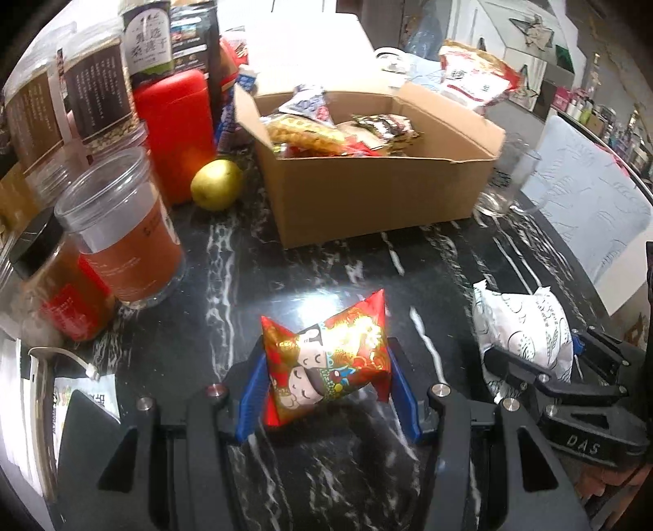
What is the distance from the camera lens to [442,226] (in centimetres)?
25.7

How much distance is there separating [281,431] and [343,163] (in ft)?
0.595

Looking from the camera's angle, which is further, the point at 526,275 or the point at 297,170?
the point at 526,275

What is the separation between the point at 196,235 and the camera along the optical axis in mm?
228

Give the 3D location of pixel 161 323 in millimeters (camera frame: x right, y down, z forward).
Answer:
(-132, 38, 168)

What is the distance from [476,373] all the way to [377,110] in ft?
1.338

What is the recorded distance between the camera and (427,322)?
0.184m

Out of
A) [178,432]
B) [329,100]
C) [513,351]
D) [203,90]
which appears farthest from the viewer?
[329,100]

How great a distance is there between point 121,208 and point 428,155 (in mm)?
371

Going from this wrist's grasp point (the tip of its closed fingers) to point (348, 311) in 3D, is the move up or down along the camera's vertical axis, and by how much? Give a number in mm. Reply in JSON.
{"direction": "up", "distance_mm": 19}

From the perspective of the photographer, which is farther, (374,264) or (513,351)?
(374,264)

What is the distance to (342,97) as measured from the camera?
321 millimetres

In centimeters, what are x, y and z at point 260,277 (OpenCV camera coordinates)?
(-5.3, 0.1, 20.2)

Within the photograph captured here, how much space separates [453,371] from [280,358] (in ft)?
0.436

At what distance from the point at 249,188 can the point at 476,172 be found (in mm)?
258

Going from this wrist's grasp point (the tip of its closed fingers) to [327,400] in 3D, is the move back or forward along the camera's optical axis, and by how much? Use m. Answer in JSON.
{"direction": "back", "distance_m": 0.034}

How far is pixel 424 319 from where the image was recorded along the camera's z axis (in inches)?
7.30

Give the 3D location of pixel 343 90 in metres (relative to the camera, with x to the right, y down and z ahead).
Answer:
(0.029, -0.290, 0.314)

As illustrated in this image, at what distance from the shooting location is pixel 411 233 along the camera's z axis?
24.5 centimetres

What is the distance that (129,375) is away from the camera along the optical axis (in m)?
0.137

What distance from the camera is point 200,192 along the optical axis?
217mm

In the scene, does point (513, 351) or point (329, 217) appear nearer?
point (513, 351)

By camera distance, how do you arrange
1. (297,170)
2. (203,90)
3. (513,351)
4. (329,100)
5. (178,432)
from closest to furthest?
(178,432), (513,351), (297,170), (203,90), (329,100)

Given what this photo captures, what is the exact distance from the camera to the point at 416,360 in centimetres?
16.4

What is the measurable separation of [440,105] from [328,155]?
0.635ft

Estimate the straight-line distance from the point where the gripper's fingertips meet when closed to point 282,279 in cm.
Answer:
8.5

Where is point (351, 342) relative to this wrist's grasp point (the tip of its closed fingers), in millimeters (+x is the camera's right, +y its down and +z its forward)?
(11, -8, -33)
